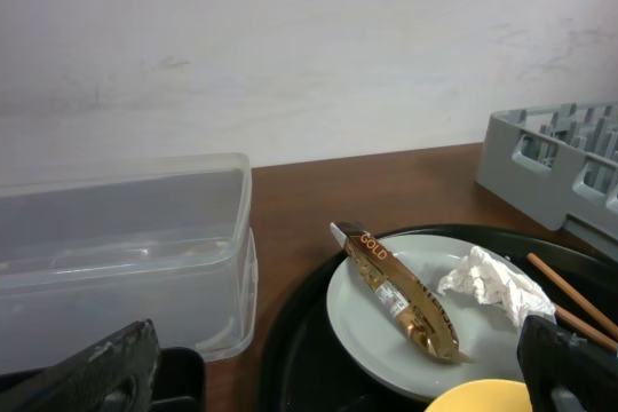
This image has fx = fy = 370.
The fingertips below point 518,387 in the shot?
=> no
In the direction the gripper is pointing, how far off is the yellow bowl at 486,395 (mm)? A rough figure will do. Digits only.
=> 78
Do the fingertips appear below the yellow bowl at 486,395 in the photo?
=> no
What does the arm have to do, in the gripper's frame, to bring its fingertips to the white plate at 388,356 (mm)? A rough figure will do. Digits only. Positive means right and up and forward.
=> +37, -162, +140
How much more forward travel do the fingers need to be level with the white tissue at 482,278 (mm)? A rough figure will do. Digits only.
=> 192
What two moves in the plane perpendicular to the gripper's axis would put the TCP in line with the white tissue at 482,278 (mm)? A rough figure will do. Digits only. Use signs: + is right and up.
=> +122, -126
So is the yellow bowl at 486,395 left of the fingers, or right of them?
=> right
